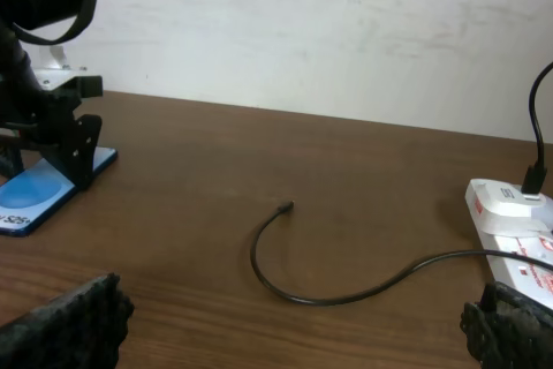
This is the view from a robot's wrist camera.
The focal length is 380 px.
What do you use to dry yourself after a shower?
A towel.
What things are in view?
A black cable, a white plug or adapter on a white block, a blue and white box, and black gripper parts on a brown wooden table.
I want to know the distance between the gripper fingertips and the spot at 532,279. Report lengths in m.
0.283 m, roughly.
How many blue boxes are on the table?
One.
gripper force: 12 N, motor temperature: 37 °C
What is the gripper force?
12 N.
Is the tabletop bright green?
No, it's brown.
